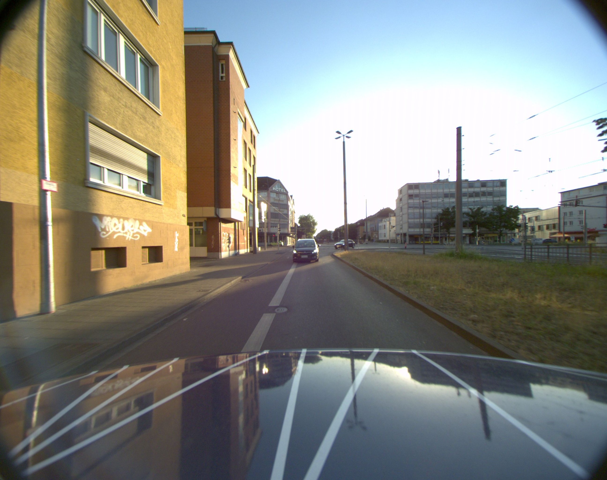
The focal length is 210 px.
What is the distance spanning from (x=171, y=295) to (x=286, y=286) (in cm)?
351

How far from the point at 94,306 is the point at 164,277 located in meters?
3.02

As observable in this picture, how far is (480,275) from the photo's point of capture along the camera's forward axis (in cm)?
864

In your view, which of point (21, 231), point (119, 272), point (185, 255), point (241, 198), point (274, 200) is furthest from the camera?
point (274, 200)

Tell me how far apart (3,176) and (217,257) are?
13411mm

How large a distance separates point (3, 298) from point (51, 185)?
7.77 ft

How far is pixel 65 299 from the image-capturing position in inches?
189

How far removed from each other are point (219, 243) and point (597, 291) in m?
18.4

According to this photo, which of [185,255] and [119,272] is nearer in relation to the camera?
[119,272]

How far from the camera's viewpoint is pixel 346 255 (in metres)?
18.2

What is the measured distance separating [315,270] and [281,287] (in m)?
4.25

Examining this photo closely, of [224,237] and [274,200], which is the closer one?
[224,237]

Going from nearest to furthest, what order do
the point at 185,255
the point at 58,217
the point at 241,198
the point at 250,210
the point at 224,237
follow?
1. the point at 58,217
2. the point at 185,255
3. the point at 224,237
4. the point at 241,198
5. the point at 250,210

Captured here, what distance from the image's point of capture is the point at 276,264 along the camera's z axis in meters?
14.7

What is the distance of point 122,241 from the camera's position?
629 cm

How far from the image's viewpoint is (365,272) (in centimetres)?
967

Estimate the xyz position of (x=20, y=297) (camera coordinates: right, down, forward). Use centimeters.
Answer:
(-540, 104, 405)

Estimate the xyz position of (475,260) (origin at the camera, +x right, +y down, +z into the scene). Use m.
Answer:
(9.93, 1.04, 12.36)

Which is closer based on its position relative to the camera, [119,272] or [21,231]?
[21,231]

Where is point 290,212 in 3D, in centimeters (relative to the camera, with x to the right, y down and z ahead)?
(-484, -968, 7033)

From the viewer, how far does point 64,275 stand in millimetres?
4786

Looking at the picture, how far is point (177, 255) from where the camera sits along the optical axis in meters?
8.92

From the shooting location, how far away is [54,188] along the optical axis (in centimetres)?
467
